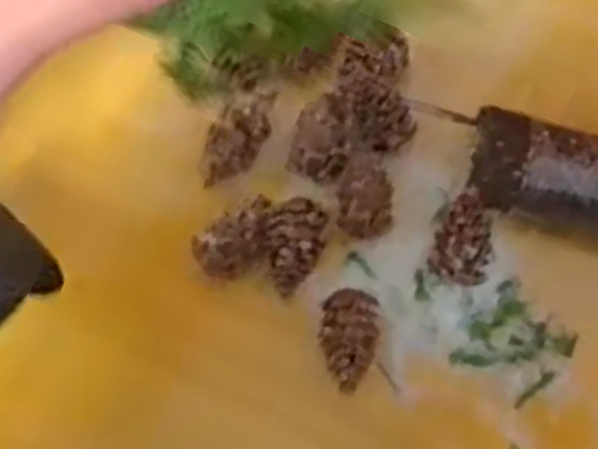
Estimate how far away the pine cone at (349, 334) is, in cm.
37.1
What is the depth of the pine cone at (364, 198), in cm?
38.5
